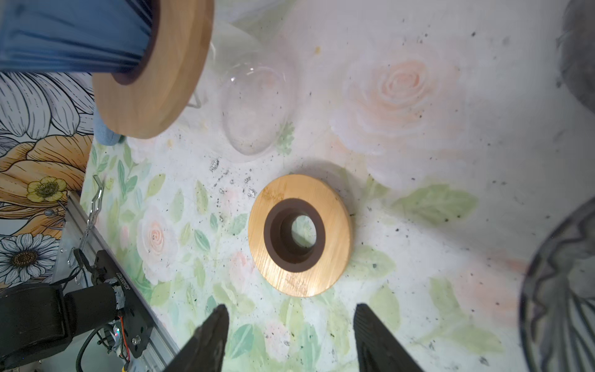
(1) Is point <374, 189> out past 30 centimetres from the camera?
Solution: nope
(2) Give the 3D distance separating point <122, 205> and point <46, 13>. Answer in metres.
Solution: 0.37
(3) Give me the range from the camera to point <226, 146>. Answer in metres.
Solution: 0.26
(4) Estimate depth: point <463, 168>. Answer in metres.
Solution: 0.15
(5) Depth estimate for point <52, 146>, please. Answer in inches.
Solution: 18
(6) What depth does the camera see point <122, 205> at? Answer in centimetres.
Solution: 38
